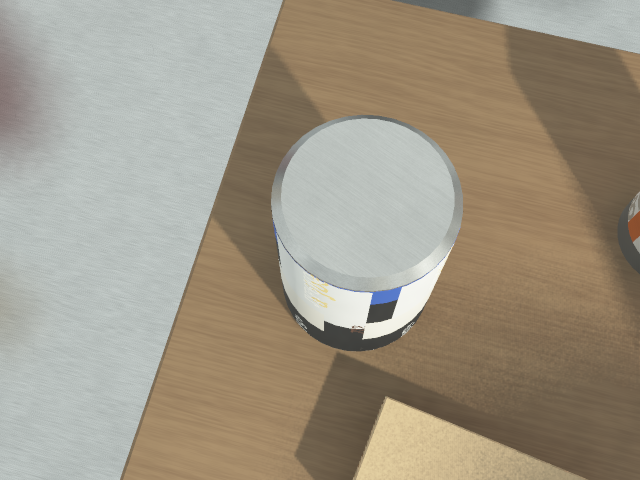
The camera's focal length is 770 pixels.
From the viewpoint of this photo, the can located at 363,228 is 289 millimetres away.
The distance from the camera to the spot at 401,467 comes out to 332 millimetres.
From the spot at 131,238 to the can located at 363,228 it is 1081 millimetres.
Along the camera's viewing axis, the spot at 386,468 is 332 millimetres out.
